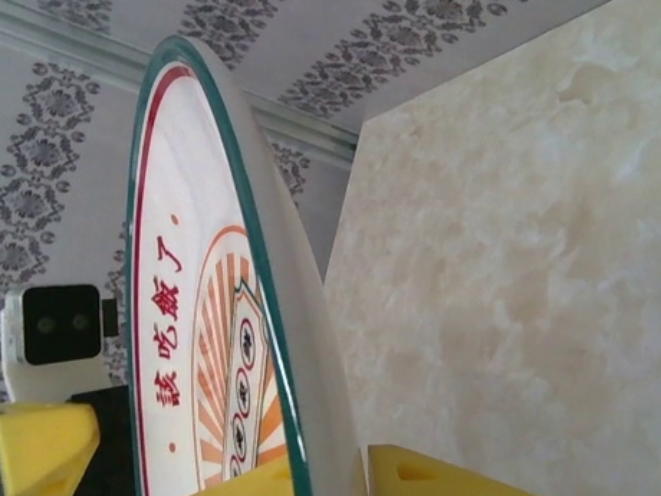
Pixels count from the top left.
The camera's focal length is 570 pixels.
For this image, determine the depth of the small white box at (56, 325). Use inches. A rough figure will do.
12 in
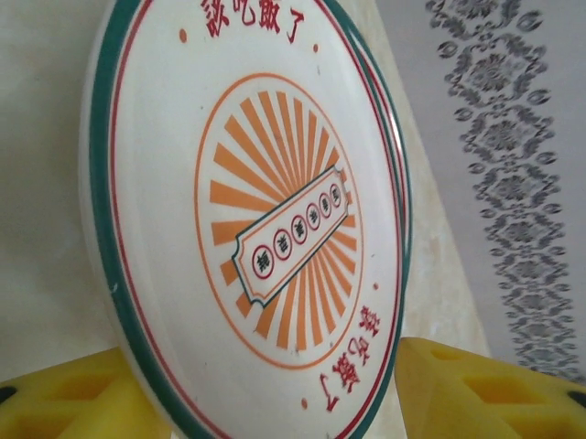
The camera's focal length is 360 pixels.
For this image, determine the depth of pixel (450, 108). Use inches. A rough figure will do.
13 in
